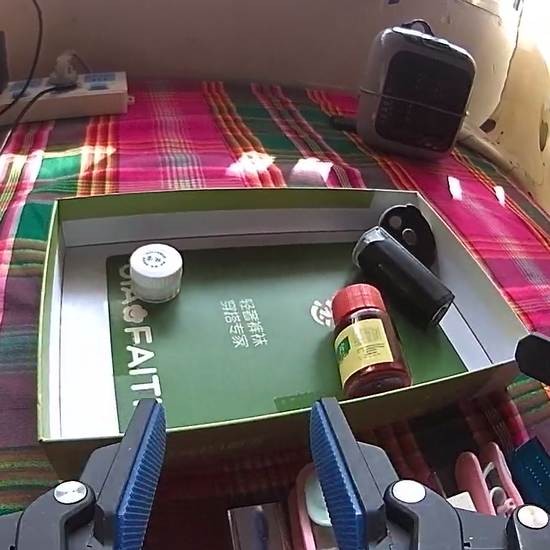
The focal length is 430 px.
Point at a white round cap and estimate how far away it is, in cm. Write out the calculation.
Location: (156, 263)
Edges: (156, 243), (156, 302)
Size in the image = 302 − 243 = 59 px
Actual size ≈ 3.2 cm
Distance from the camera = focal length × actual size ÷ size in the image = 430 × 3.2 ÷ 59 = 23.3 cm
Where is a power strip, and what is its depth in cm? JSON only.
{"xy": [102, 93], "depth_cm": 37.9}
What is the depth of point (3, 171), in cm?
30.4
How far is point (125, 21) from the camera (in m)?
0.437
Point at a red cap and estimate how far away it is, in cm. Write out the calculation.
Location: (353, 298)
Edges: (331, 307), (380, 294)
Size in the image = √((380 − 331)² + (307 − 294)²) = 51 px
Actual size ≈ 2.5 cm
Distance from the camera = focal length × actual size ÷ size in the image = 430 × 2.5 ÷ 51 = 21.1 cm
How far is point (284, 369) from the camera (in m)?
0.205
